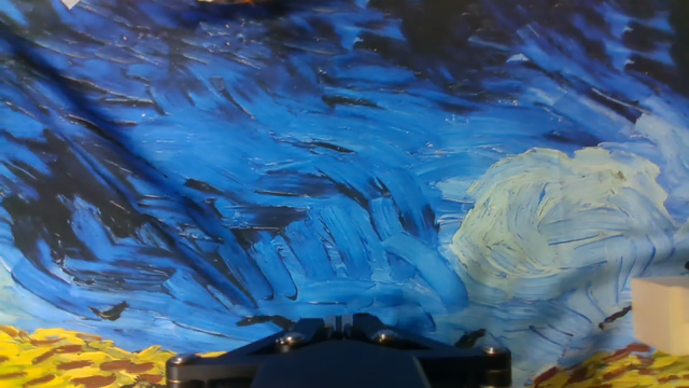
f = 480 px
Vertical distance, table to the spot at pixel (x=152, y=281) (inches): 0
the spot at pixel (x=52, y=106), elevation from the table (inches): 1
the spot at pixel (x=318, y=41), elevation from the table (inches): 0
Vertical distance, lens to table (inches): 19
